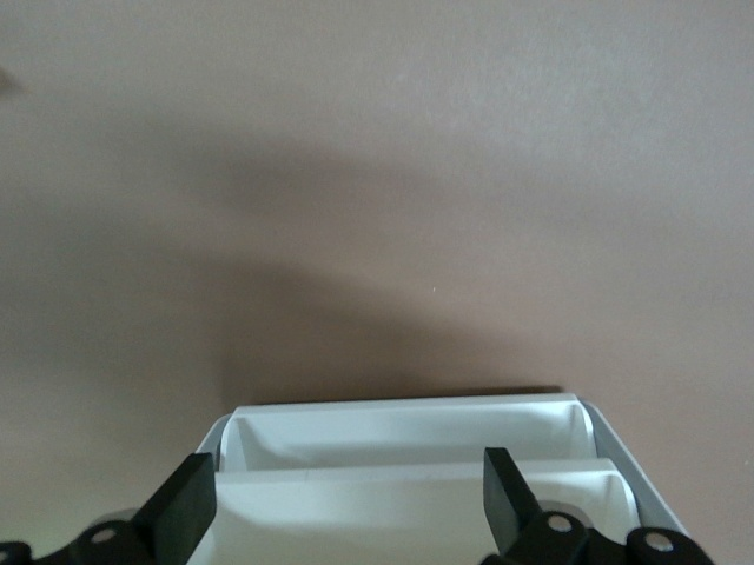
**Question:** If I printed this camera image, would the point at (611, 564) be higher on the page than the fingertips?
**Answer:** no

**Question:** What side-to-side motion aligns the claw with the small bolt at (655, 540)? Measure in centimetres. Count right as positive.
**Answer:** 6.8

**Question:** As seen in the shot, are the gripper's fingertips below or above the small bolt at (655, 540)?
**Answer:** above

